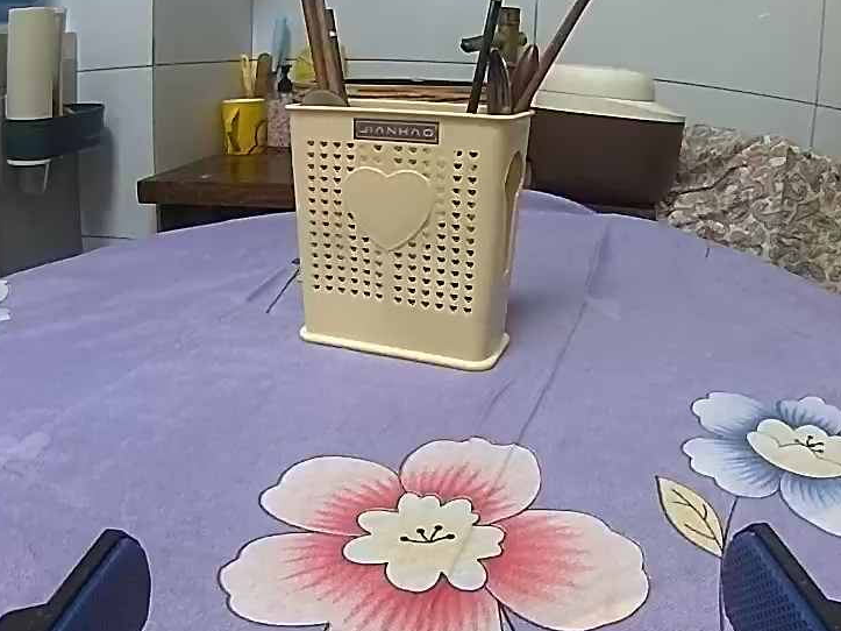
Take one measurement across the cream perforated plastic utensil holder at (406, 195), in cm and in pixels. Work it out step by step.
Physical span ≈ 13.5 cm
Edges: (298, 220), (512, 242)
Span in the image = √((512 - 298)² + (242 - 220)²) = 215 px
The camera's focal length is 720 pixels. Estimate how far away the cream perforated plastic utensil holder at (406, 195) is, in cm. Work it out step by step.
Depth = focal length × physical span / span in the image = 720 × 13.5 / 215 = 45.2 cm
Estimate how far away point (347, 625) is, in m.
0.24
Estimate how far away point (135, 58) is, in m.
1.05
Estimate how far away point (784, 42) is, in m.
1.24
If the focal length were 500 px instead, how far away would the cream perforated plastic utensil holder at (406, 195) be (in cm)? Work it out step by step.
Depth = focal length × physical span / span in the image = 500 × 13.5 / 215 = 31.4 cm
